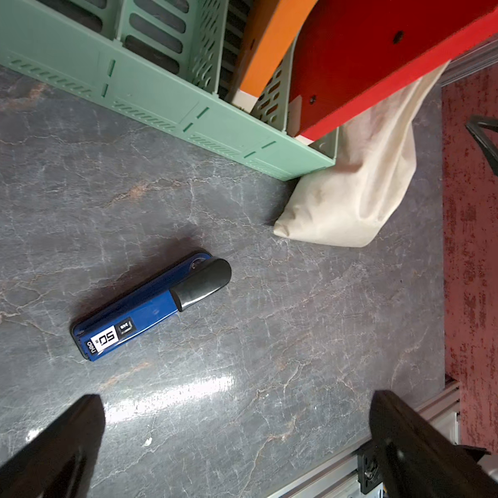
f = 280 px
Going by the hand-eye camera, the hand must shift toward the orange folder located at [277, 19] up.
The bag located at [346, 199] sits 28.6 cm from the gripper's fingertips.
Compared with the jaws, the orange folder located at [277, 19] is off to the right.
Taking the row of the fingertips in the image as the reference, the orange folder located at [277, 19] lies above it.
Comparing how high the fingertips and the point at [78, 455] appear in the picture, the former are higher.
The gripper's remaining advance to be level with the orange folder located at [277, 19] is 15.9 cm.
